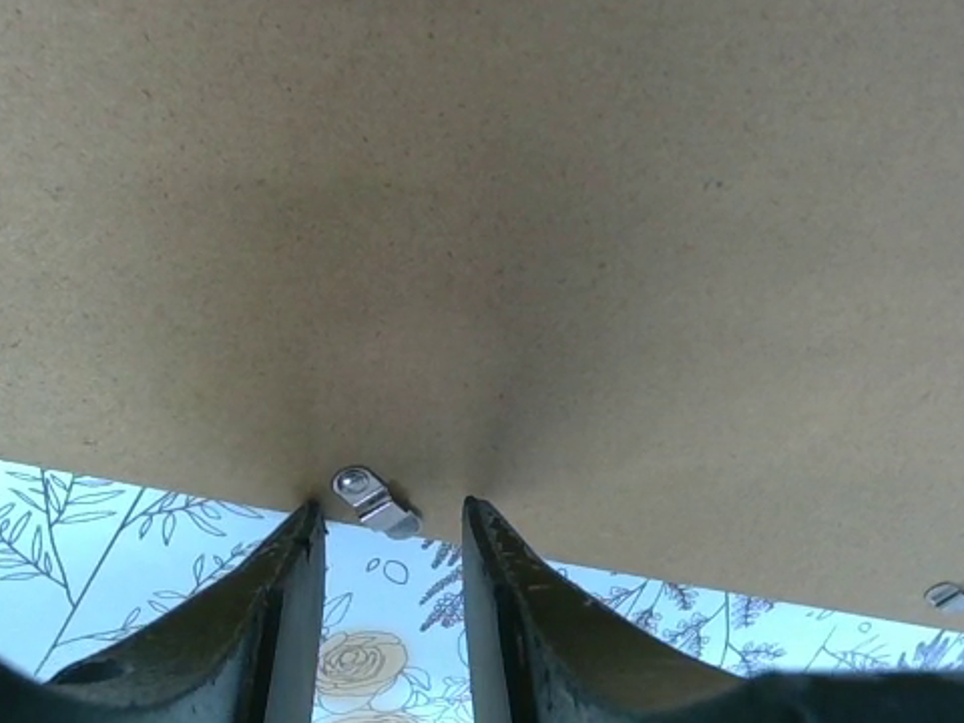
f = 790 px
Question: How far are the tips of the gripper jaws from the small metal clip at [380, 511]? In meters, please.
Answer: About 0.004 meters from the small metal clip at [380, 511].

